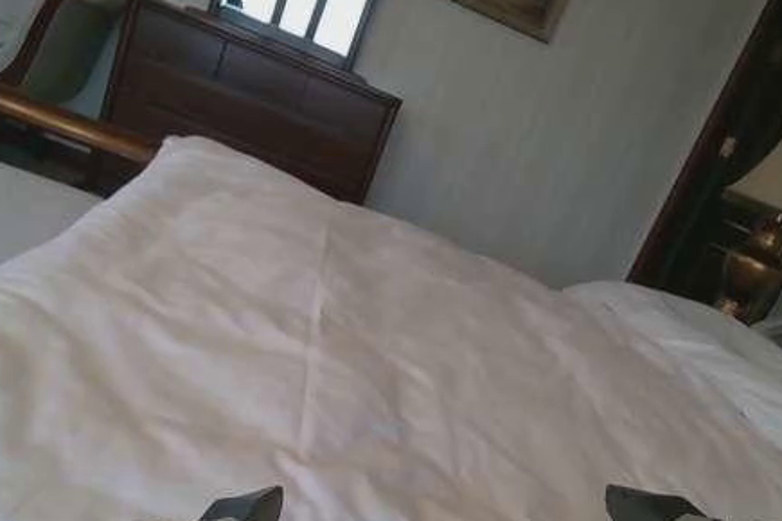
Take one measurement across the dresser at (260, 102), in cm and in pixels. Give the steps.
True span ≈ 113.2 cm
Edge pixels: (115, 55), (384, 142)
Apparent span = √((384 - 115)² + (142 - 55)²) = 283 px
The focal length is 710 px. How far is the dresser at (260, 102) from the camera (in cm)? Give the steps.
Depth = focal length · true span / apparent span = 710 · 113.2 / 283 = 284.0 cm
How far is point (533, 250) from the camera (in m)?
3.830
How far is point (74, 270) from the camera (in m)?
0.659
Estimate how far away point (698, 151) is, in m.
3.657
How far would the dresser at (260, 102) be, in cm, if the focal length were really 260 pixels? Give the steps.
Depth = focal length · true span / apparent span = 260 · 113.2 / 283 = 104.0 cm
